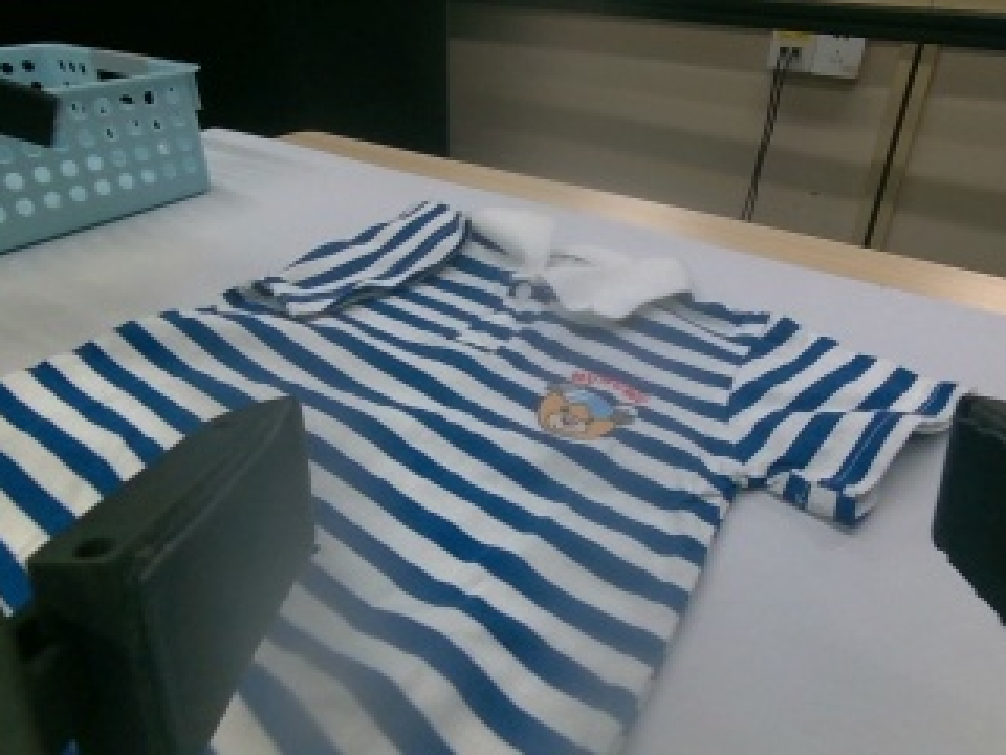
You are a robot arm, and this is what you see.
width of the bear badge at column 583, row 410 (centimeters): 4
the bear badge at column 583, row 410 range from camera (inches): 11
